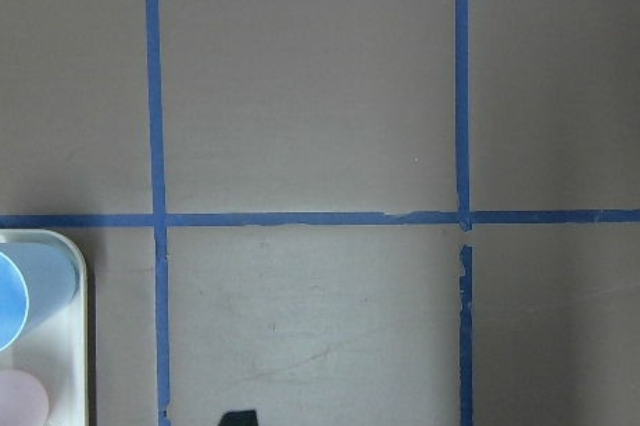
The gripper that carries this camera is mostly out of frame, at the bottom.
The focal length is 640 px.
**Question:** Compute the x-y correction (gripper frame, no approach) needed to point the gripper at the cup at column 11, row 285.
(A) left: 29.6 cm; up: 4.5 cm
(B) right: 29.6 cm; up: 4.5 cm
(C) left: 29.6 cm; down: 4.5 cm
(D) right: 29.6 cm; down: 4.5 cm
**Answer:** C

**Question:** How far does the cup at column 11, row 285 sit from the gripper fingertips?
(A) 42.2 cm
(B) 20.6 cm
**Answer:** A

